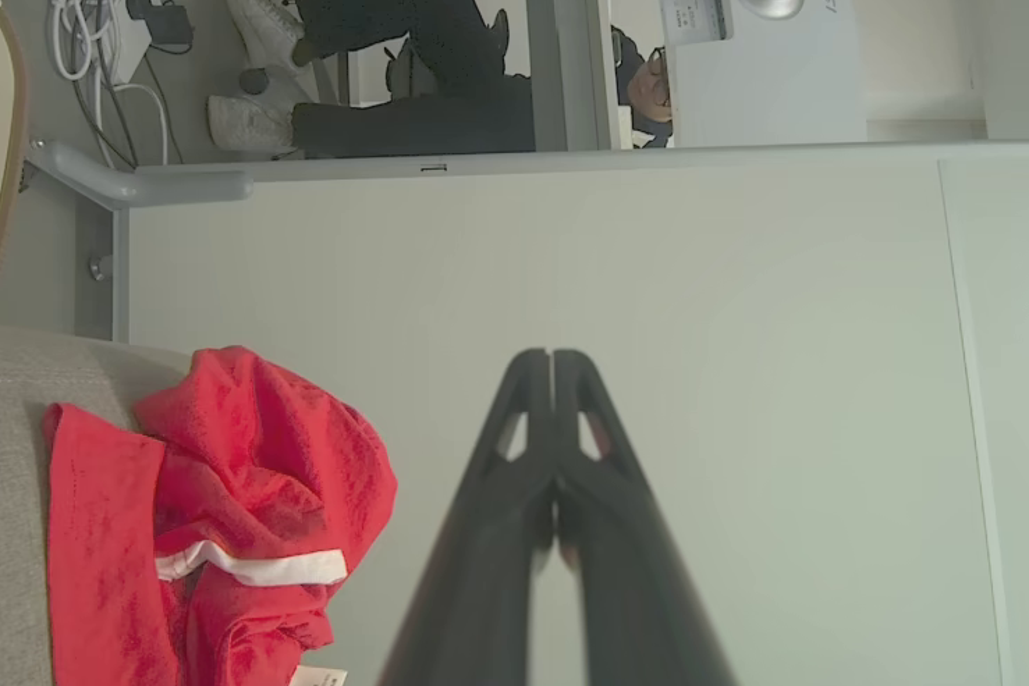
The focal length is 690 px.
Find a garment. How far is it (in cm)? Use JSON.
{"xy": [247, 493], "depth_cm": 38.0}
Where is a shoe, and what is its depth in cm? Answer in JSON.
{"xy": [252, 127], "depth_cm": 155.4}
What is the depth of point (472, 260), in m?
0.941
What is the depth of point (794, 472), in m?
0.933
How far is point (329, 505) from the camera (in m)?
0.427
